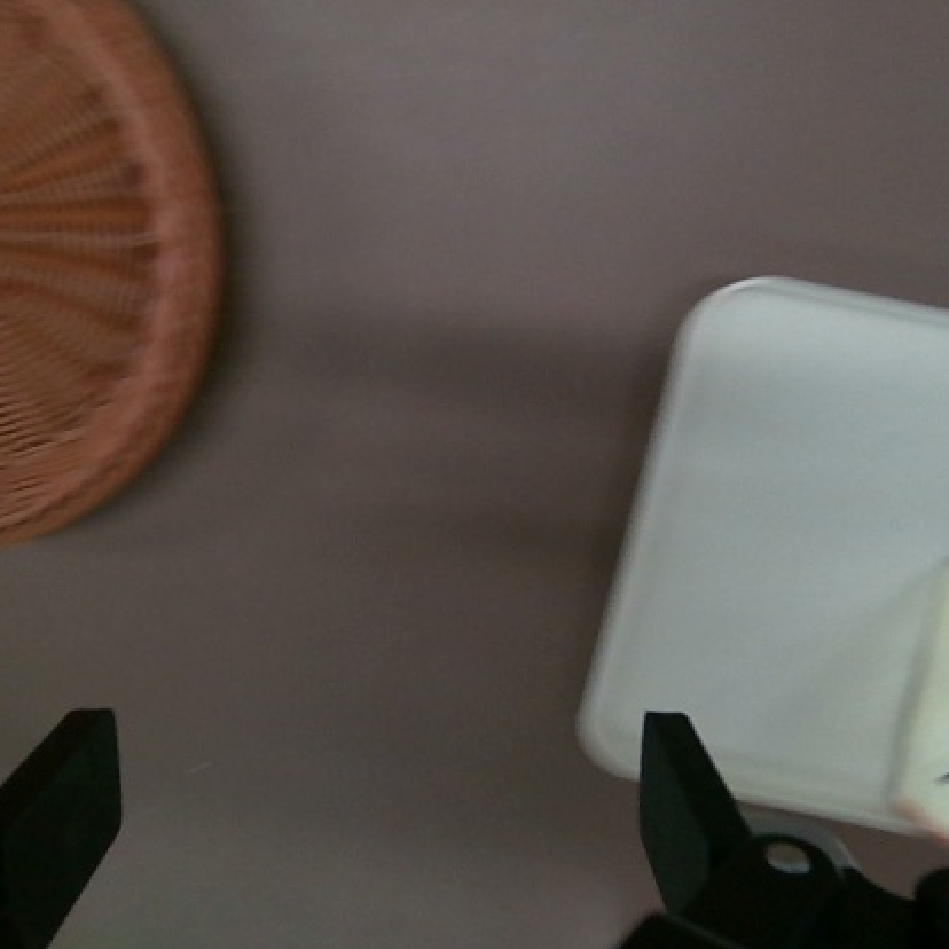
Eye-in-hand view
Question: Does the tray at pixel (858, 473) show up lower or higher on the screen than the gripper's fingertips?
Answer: higher

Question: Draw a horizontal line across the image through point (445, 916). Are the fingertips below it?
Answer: no

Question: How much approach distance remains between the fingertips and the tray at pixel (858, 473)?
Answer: 0.260 m

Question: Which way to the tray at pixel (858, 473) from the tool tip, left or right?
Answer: right

